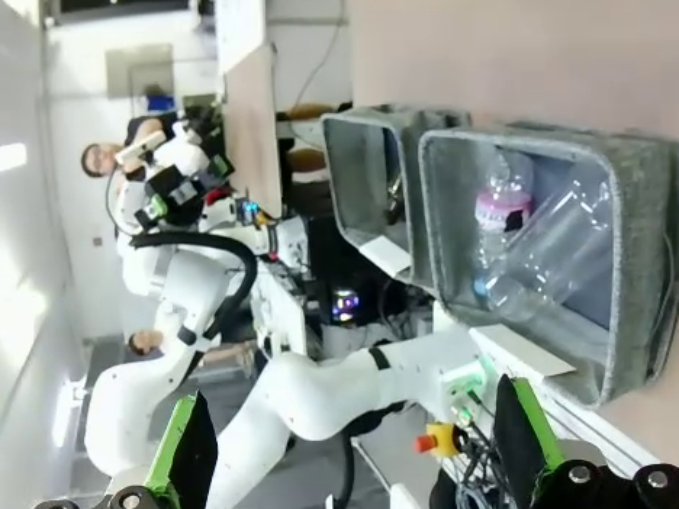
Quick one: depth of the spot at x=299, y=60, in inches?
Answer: 107
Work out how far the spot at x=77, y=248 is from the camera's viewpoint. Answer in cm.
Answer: 540
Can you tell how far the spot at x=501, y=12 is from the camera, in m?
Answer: 0.56
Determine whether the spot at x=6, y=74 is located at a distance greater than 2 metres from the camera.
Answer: yes
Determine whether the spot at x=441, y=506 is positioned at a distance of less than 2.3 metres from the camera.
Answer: yes
